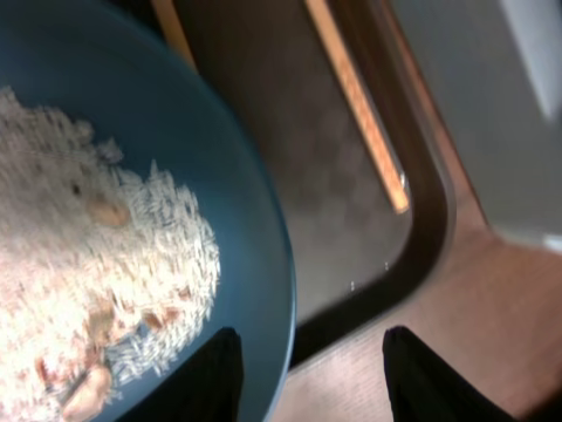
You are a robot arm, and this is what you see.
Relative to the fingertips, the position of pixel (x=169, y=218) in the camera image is higher.
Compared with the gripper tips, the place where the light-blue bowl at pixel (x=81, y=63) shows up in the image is higher.
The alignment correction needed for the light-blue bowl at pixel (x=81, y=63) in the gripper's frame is 80 millimeters left and 61 millimeters up.
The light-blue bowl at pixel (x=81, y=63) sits 123 millimeters from the gripper's fingertips.
